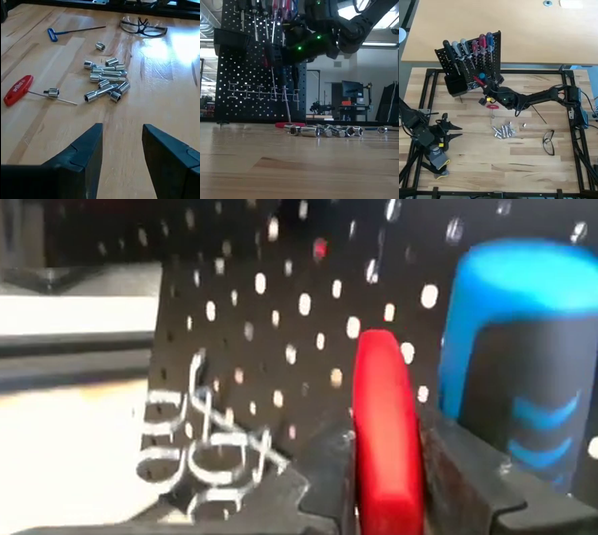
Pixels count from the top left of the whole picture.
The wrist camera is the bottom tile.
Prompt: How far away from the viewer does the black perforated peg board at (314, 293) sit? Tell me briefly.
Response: Estimated at 19.1 centimetres.

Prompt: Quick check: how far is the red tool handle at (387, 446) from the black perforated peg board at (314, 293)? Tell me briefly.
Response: About 11.5 centimetres, straight-line.

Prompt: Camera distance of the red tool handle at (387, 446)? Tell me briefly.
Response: Roughly 8.7 centimetres.

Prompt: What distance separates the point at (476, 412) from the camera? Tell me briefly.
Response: Depth: 8.7 centimetres.

